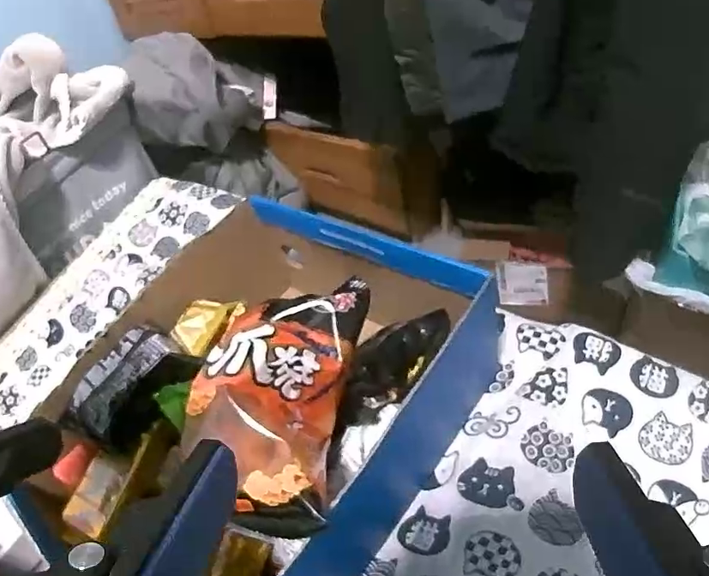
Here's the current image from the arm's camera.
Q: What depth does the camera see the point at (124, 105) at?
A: approximately 25.3 inches
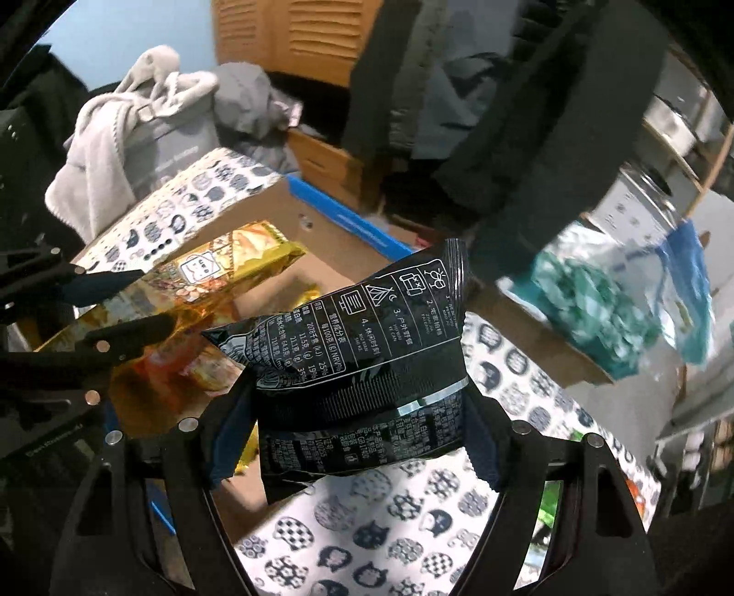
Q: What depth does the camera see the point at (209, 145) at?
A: approximately 18.5 inches
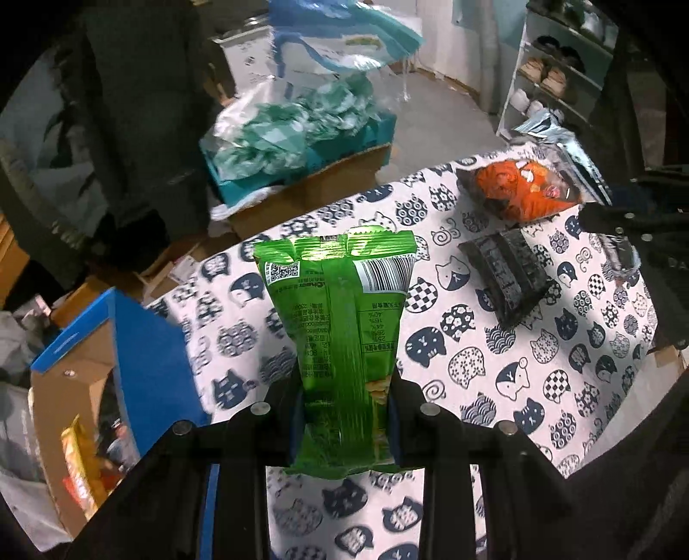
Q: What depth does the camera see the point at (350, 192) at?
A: approximately 20.4 inches
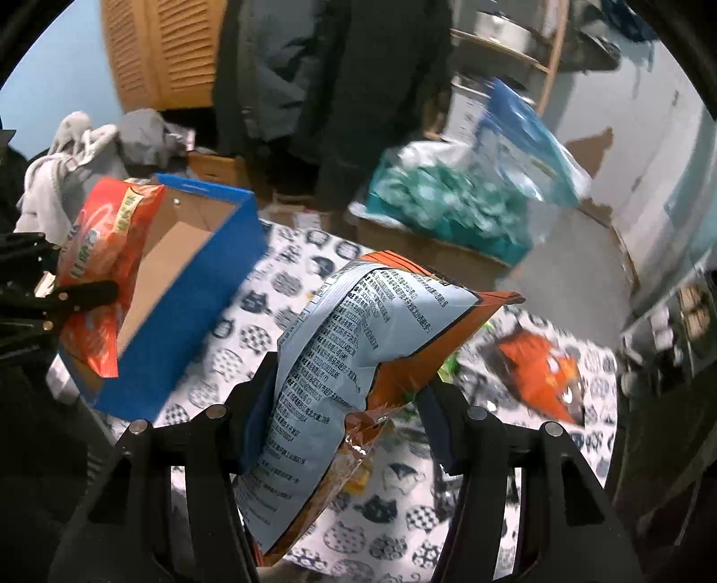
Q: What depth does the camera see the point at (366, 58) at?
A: approximately 13.1 inches
